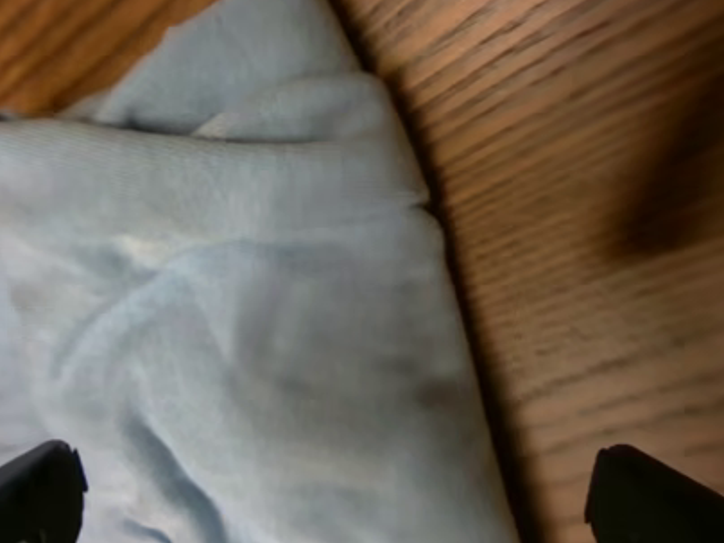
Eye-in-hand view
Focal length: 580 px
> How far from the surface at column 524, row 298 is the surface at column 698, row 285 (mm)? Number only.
34
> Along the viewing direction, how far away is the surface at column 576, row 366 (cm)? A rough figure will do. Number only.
14
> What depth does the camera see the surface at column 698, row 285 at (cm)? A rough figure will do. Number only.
12
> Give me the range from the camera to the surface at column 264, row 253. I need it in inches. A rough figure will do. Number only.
5
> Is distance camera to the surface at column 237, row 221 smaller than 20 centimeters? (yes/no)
Yes
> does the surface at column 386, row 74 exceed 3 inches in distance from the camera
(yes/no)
Yes
